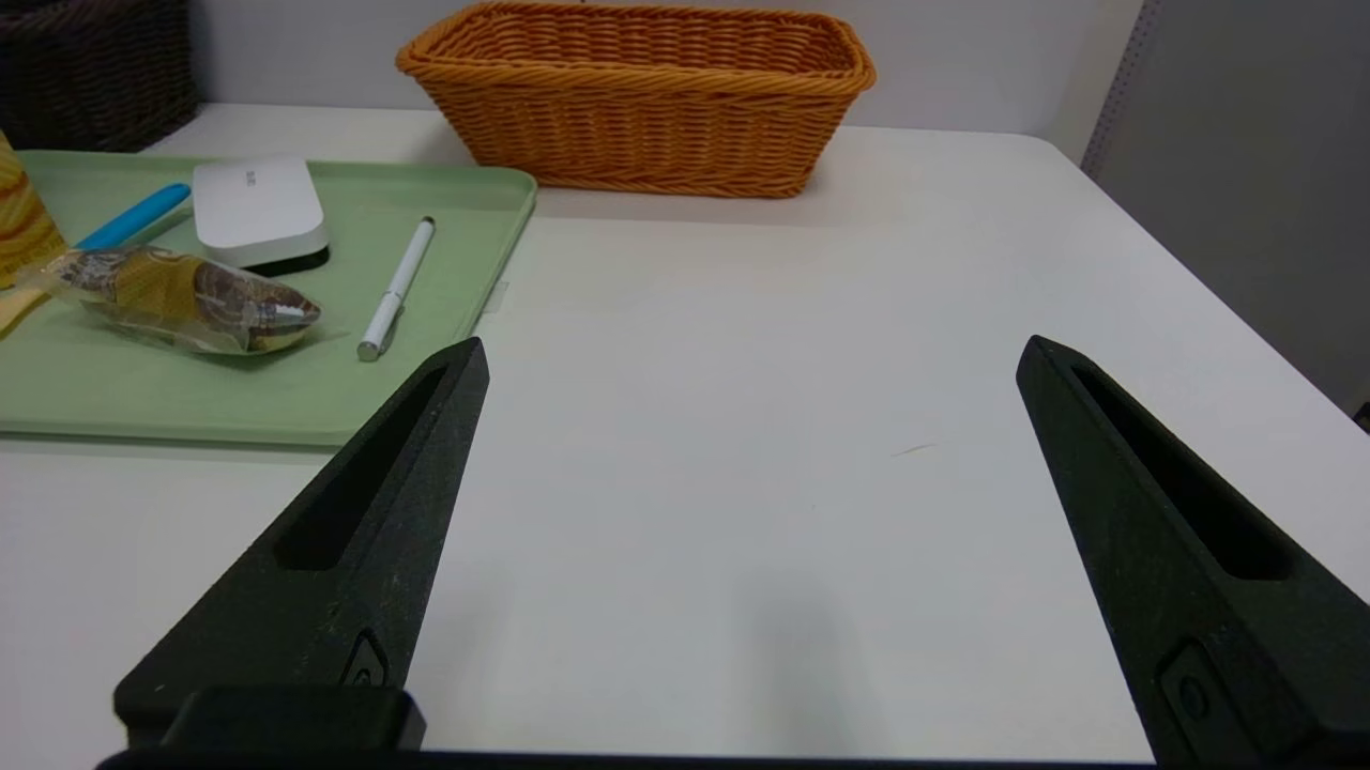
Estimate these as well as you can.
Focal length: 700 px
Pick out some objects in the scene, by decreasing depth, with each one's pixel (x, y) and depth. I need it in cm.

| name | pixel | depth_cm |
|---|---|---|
| dark brown wicker basket | [88, 75] | 45.4 |
| orange wicker basket | [712, 102] | 40.6 |
| blue handled utensil | [112, 234] | 37.4 |
| white rectangular device | [263, 215] | 36.8 |
| green tray | [63, 371] | 30.4 |
| plastic wrapped snack | [189, 302] | 30.0 |

